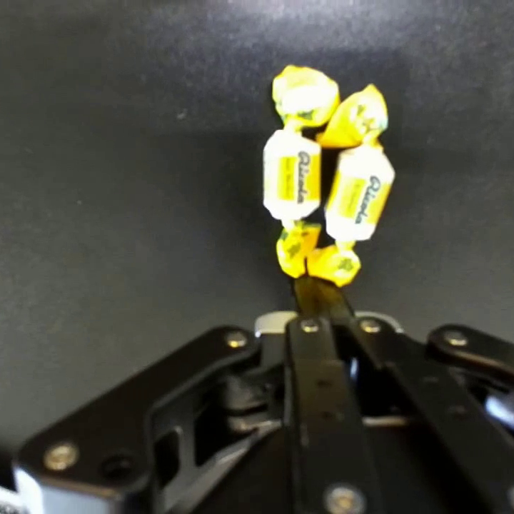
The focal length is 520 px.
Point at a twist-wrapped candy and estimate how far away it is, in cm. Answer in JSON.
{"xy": [305, 91], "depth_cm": 14.3}
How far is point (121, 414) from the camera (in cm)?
9.5
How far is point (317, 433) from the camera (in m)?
0.083
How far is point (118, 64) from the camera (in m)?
0.150
